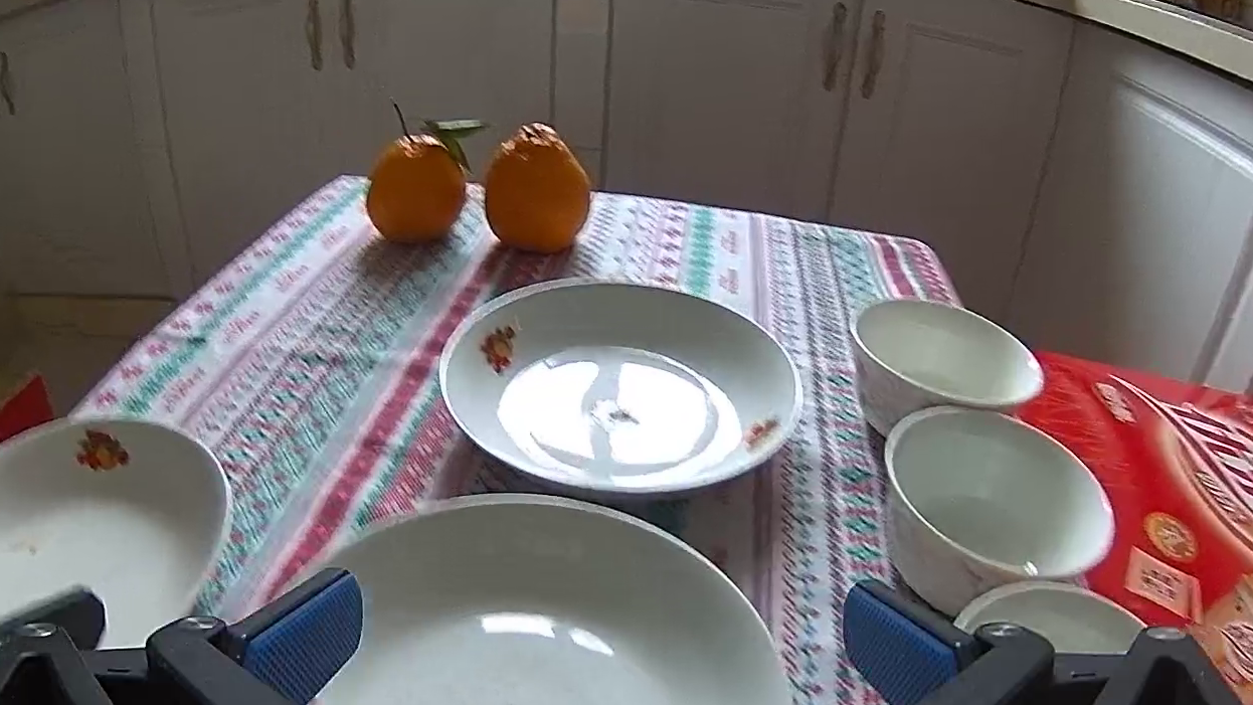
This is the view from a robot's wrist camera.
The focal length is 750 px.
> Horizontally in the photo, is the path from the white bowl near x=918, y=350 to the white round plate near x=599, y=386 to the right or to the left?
Left
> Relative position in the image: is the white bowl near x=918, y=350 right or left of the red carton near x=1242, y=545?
Left
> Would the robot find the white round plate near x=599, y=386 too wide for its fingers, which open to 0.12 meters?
Yes
